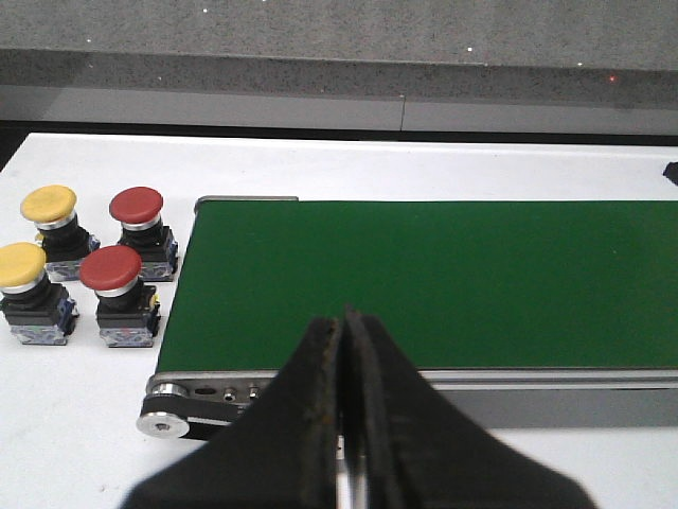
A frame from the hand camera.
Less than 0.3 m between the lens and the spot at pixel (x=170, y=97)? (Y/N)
N

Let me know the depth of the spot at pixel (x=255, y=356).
about 30.3 cm

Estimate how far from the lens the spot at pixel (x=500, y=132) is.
about 59.5 cm

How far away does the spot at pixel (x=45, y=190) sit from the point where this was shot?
about 39.4 cm

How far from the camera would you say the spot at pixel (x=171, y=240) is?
about 42.4 cm

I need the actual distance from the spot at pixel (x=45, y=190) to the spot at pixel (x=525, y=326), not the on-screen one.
about 35.6 cm

